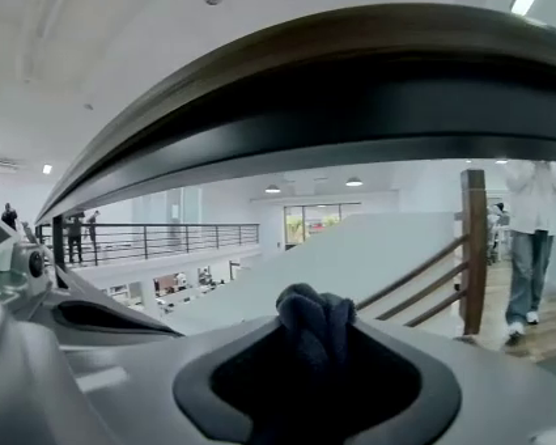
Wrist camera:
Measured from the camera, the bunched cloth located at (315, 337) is 0.09 m away.
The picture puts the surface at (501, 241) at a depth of 2.16 m.
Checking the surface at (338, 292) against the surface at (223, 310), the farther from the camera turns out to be the surface at (223, 310).
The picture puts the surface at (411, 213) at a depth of 1.24 m.
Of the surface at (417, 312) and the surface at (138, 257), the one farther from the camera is the surface at (138, 257).
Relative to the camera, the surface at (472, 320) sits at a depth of 0.89 m.
